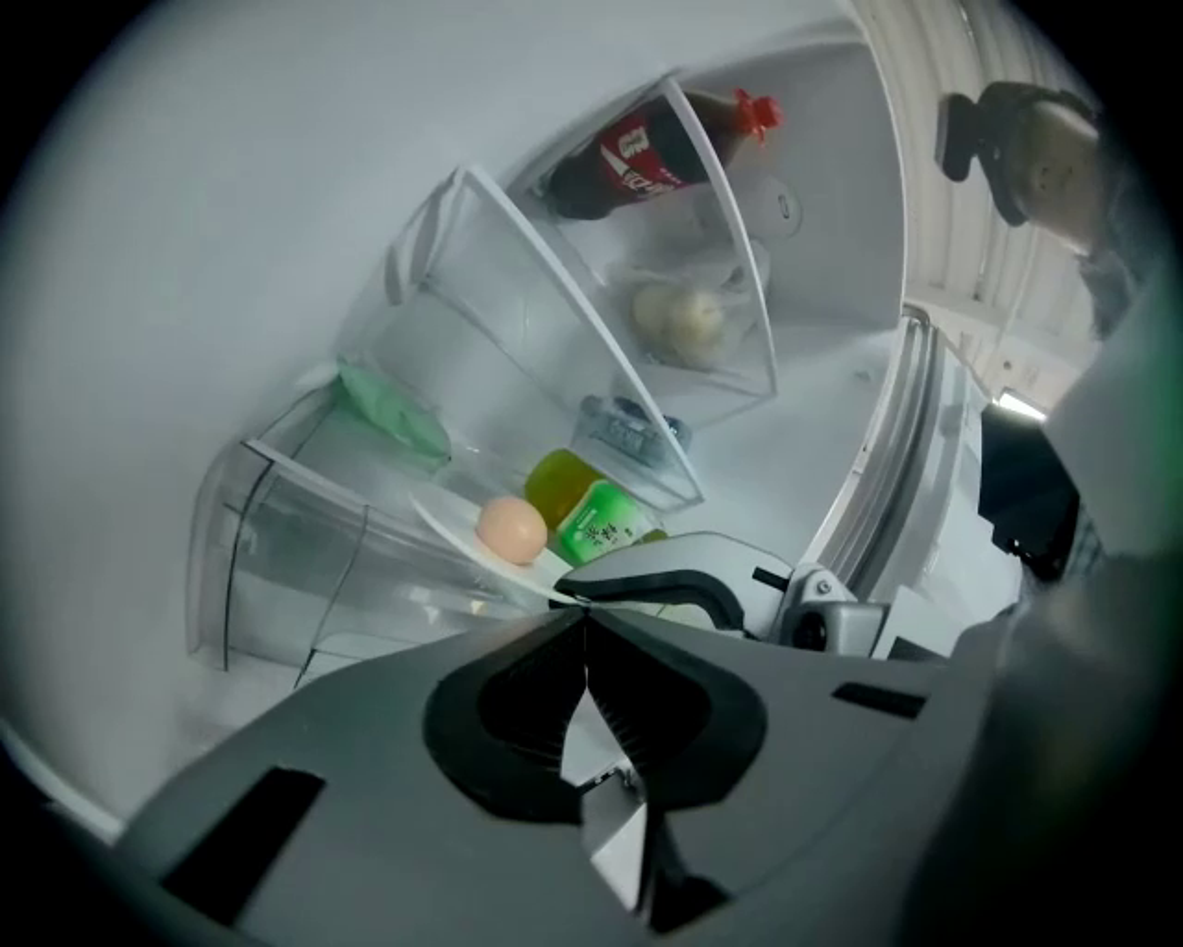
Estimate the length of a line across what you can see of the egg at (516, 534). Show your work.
True size ≈ 4.6 cm
Opposite edges: (486, 504), (537, 555)
Apparent size = sqrt((537 - 486)^2 + (555 - 504)^2) = 72 px
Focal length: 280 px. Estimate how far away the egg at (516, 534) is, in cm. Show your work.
Distance = focal length * true size / apparent size = 280 * 4.6 / 72 = 17.9 cm
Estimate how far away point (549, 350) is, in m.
0.45
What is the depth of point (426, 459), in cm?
27.7
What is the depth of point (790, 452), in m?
0.33
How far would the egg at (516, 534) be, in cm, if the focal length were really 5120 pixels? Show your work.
Distance = focal length * true size / apparent size = 5120 * 4.6 / 72 = 327.1 cm
